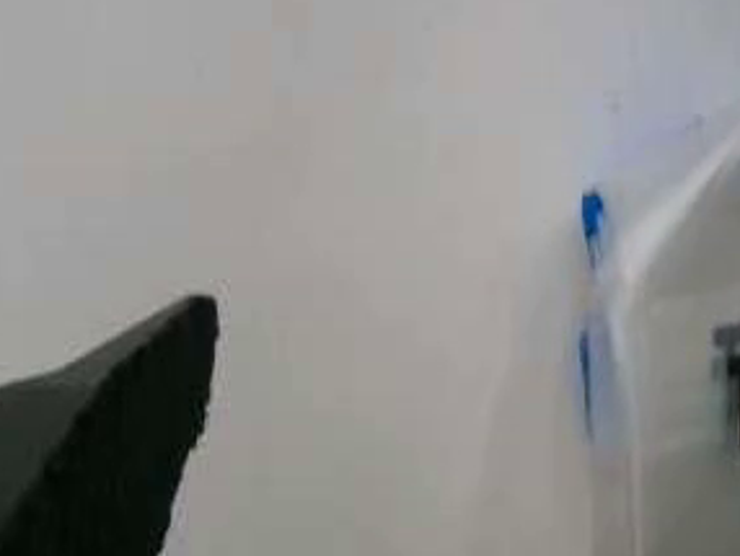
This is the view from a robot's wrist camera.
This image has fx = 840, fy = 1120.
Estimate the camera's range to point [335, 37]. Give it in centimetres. 38.4
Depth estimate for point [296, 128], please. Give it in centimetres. 38.7
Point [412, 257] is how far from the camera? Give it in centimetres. 39.1
